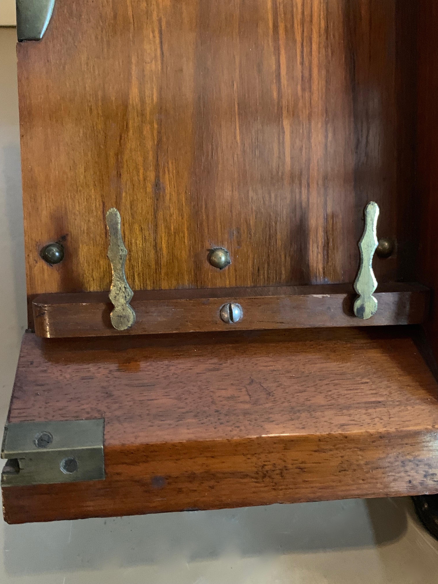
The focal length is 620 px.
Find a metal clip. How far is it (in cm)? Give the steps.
Location: (119, 277)
Opposite edges: (112, 208), (124, 329)
Apparent span = √((124 - 112)² + (329 - 208)²) = 122 px
True span ≈ 5.3 cm
Distance = focal length · true span / apparent span = 620 · 5.3 / 122 = 26.9 cm
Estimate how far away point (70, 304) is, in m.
0.271
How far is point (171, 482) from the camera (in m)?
0.258
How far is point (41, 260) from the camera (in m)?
0.287
